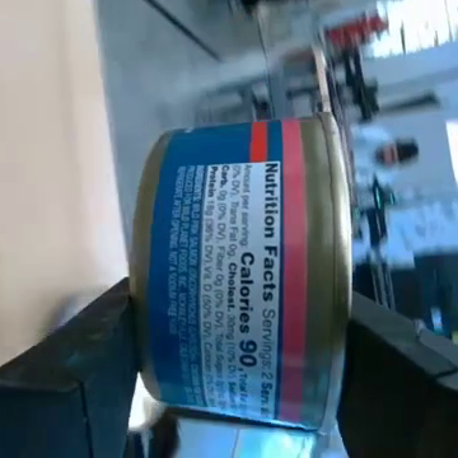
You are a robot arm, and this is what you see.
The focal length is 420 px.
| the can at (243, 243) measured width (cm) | 4 |
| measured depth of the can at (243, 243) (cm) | 8 |
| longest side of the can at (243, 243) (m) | 0.07 |
